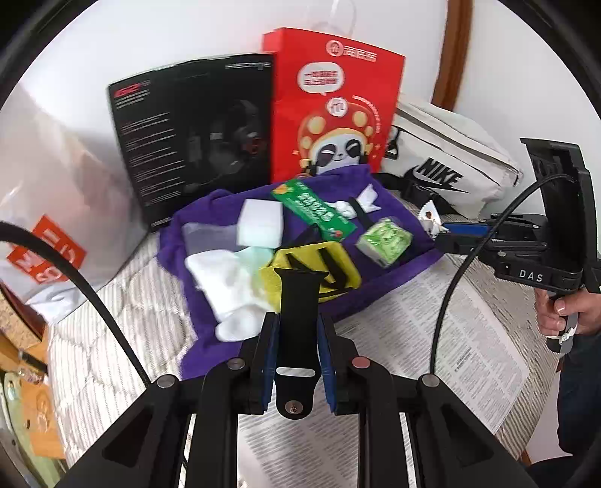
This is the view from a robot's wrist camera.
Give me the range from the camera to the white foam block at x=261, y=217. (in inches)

The camera is 10.8 in from the white foam block at x=261, y=217.

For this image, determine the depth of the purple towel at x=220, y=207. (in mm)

The depth is 308 mm.

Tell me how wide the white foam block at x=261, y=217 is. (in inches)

I'd put it at 2.1 in.

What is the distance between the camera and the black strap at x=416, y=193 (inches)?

It's about 15.5 in away.

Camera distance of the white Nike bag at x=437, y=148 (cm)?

Approximately 34.8 cm.

